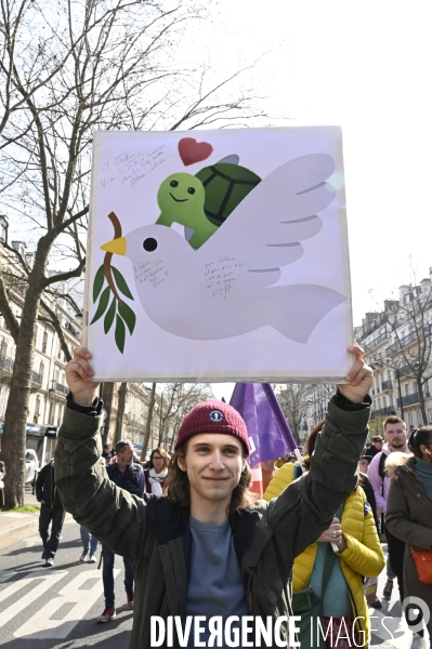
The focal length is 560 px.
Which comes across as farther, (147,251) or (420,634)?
(420,634)

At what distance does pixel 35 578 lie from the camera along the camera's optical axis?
7.70 m

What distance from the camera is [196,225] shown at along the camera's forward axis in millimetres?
2158

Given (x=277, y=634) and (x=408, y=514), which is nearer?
(x=277, y=634)

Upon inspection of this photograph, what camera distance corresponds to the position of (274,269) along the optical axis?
6.92 ft

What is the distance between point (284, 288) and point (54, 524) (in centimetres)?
812

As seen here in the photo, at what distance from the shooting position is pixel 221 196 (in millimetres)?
2188

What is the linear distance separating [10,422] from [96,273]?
1434 cm

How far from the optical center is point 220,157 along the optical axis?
2.21 metres

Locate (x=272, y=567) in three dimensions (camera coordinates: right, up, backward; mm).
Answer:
(189, -815, -1866)

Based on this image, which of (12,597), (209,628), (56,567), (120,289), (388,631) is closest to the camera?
(209,628)

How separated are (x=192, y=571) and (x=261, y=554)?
24cm

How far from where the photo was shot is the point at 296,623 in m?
2.81

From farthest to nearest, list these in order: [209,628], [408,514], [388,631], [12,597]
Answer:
[12,597]
[388,631]
[408,514]
[209,628]

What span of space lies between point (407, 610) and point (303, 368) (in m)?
2.96

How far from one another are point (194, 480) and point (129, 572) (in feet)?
16.3

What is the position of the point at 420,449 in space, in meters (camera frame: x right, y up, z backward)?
(1.50, -0.92, -4.07)

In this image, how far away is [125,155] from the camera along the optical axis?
2266 millimetres

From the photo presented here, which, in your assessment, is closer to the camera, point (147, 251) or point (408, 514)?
point (147, 251)

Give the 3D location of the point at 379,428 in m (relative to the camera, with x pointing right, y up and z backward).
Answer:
(17.22, -11.01, -58.62)

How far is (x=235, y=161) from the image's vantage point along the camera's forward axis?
2211mm

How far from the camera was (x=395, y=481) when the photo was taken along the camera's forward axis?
13.4 ft

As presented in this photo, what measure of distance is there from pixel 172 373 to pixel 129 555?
2.14 feet
